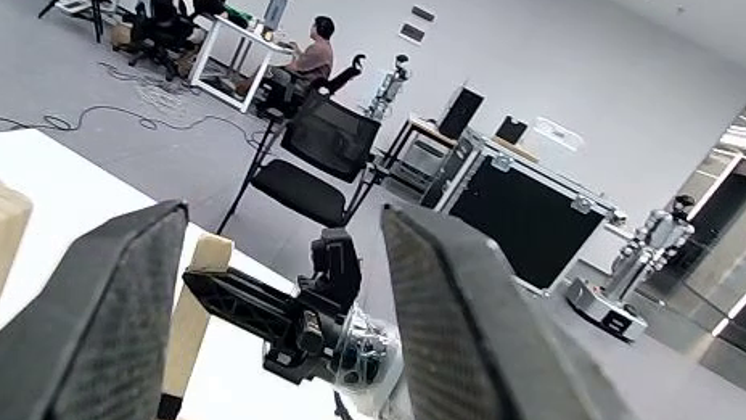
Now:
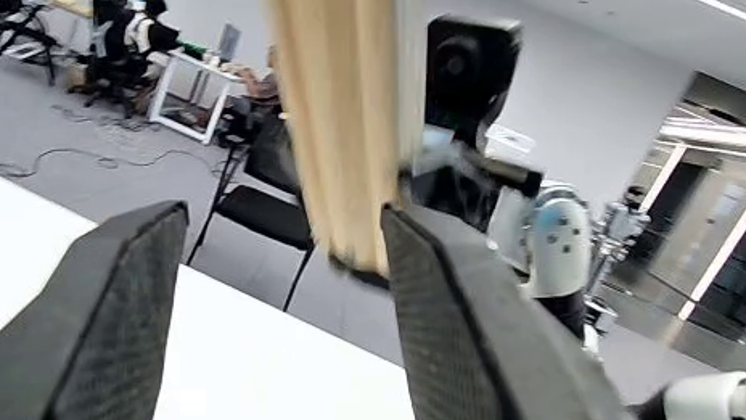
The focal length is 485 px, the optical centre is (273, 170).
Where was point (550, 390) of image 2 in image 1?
on the gripper
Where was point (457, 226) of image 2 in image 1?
on the gripper
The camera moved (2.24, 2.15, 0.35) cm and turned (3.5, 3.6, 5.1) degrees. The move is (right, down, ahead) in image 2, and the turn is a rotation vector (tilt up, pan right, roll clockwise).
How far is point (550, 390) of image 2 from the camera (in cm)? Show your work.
Match in image 1: it moves with the camera, so can't triangulate
Estimated depth ≈ 5.3 cm
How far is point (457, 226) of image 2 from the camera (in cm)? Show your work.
Match in image 1: it moves with the camera, so can't triangulate
Estimated depth ≈ 8.0 cm
